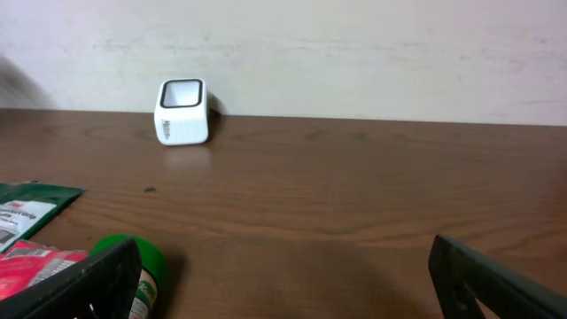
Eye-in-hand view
### The gripper stays where it is. In which sideways direction in the picture should the pale green packet at (x=34, y=200) be moved to line up with it?
A. left B. right
B

### Is the end effector's horizontal position to the left of the green-lidded jar at (x=154, y=267)?
A. No B. Yes
A

### To place the pale green packet at (x=34, y=200) at the green-lidded jar at (x=154, y=267), would a person move it down or up in the picture?
A. down B. up
A

### The green-lidded jar at (x=154, y=267) is the target. Does the pale green packet at (x=34, y=200) need to go farther from the camera or closer to it to reach it? Pick one.
A. closer B. farther
A

